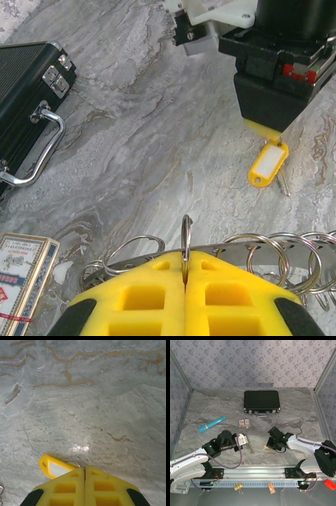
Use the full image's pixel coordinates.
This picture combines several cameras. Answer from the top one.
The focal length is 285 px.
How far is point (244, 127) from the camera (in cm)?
29.2
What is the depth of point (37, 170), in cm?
34.0
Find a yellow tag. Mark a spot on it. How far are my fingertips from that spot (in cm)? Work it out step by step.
Where the fingertips would meet: pixel (183, 269), depth ≈ 9.3 cm
Yellow tag: pixel (267, 165), depth ≈ 24.7 cm
Ahead = object depth - fingertip depth = 24.7 - 9.3 = 15.4 cm
Right of the fingertips ≈ 7.5 cm
Down from the fingertips ≈ -3.3 cm
Distance = √(ahead² + right² + down²) = √(15.4² + 7.5² + (-3.3)²) = 17.4 cm
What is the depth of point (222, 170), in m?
0.27
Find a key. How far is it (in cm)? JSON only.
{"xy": [283, 184], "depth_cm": 24.7}
